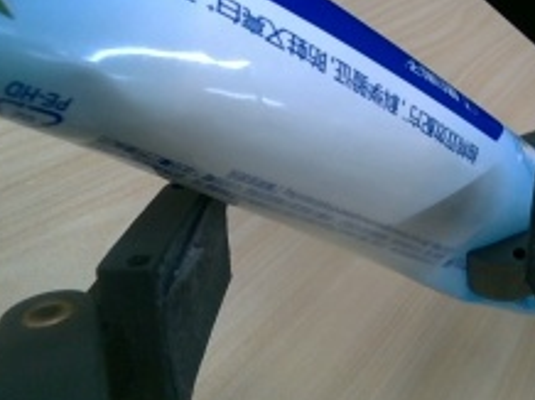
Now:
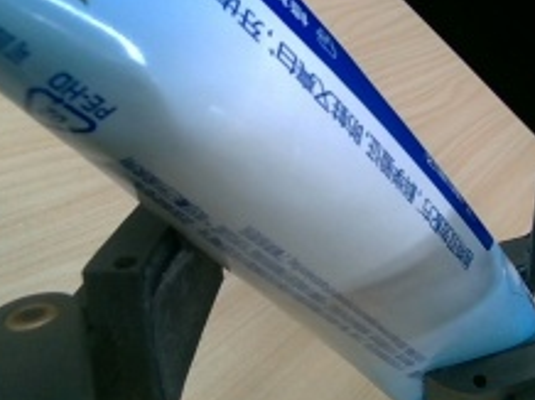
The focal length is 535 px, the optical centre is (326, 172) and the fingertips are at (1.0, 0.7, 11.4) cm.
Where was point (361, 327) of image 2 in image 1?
[379, 234]
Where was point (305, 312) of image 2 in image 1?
[324, 232]
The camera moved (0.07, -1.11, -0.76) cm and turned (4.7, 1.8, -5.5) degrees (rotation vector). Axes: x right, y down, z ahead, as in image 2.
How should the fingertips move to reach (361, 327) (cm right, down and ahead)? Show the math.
Same point in image 1: (379, 234)
Lens distortion: small
Without the rotation = (379, 234) rotated by (-4.7, -1.8, 5.5) degrees = (354, 283)
Disparity in y = 283 - 327 = -44 px
Pixels from centre = 283 - 172 = 111 px
Depth = (focal length * move down - pixels from centre * move ahead) / disparity = (535 * (-1.11) - 111 * (-0.76)) / (-44) = (-593.85 - (-84.36)) / (-44) = -509.49 / (-44) = 11.6 cm
Right of the camera = (x - centre x) * depth / focal length = (361 - 326) * 11.6 / 535 = 0.8 cm
Down from the camera = (y - centre y) * depth / focal length = (327 - 172) * 11.6 / 535 = 3.4 cm
Offset = (right, down, depth) - fingertips = (0.8, 3.4, 11.6) - (1.0, 0.7, 11.4) = (-0.2, 2.7, 0.2) cm
Between the fingers? no
